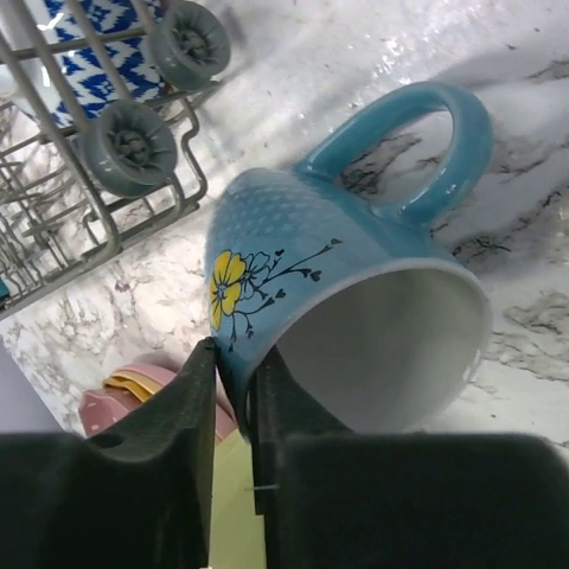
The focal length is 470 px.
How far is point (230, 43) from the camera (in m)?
0.21
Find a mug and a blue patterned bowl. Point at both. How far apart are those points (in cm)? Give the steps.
Mug: at (333, 277), depth ≈ 11.6 cm
Blue patterned bowl: at (62, 30), depth ≈ 19.8 cm
Offset across the image ≈ 15.0 cm
Depth offset = 19.8 − 11.6 = 8.2 cm
Total distance = √(offset across the image² + depth offset²) = √(15.0² + 8.2²) = 17.1 cm
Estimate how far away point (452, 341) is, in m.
0.16
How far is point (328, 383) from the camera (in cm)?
17.7
